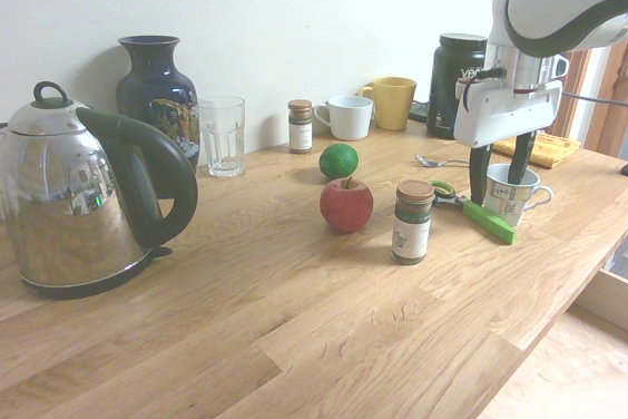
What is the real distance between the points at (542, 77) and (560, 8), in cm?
16.4
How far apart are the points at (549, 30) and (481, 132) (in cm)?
16.8
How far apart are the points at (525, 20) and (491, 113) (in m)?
0.151
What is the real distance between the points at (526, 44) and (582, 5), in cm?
6.4
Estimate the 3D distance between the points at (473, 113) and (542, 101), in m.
0.148
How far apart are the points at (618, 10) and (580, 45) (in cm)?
6.6
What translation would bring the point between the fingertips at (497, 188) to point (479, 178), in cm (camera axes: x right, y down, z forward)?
-4.0, -1.6, -4.3
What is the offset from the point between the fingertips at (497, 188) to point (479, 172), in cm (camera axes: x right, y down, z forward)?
-4.1, -2.6, -4.9
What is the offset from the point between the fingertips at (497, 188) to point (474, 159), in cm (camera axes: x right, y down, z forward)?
-4.8, -4.3, -5.1
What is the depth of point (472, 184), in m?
0.639
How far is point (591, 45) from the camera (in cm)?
46.9
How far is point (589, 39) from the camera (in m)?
0.445
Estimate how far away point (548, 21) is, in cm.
41.9
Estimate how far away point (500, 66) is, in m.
0.565
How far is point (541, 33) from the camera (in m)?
0.428
